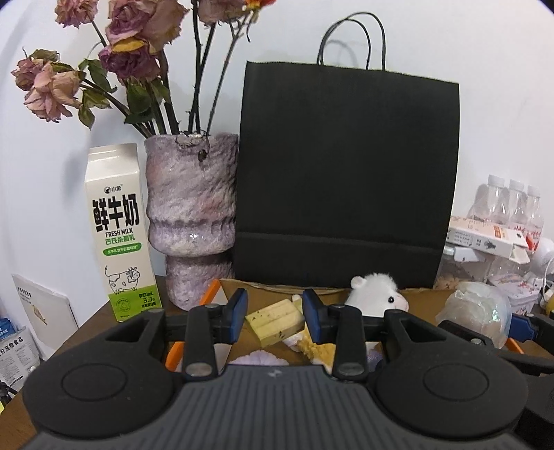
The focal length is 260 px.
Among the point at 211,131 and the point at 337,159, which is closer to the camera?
the point at 337,159

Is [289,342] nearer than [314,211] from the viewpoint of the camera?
Yes

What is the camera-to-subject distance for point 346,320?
0.299 feet

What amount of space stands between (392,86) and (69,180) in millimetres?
629

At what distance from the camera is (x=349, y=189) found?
0.889ft

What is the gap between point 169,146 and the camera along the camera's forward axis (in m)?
0.262

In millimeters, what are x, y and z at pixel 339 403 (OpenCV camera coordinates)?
(14, 38, 47)

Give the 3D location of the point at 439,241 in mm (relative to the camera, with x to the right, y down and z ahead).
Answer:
(195, 13, 264)

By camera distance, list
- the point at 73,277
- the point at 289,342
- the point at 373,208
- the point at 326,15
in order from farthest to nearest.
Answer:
1. the point at 73,277
2. the point at 326,15
3. the point at 373,208
4. the point at 289,342

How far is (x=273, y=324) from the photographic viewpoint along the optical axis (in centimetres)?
13.5

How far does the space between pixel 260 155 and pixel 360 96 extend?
0.423 ft

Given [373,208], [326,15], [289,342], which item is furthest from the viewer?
[326,15]

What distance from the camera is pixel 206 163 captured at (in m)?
0.279

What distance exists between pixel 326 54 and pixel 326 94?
14.4 cm

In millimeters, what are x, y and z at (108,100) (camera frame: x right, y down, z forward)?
(-205, -160, 239)

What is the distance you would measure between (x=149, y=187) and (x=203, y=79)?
0.657 feet

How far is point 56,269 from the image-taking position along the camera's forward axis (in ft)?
1.731

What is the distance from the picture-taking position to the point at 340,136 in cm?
25.7

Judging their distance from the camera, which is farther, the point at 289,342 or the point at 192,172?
the point at 192,172

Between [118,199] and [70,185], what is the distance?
334mm

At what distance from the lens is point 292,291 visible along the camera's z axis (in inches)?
11.73

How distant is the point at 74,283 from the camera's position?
53.0cm

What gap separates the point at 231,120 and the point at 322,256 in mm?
248
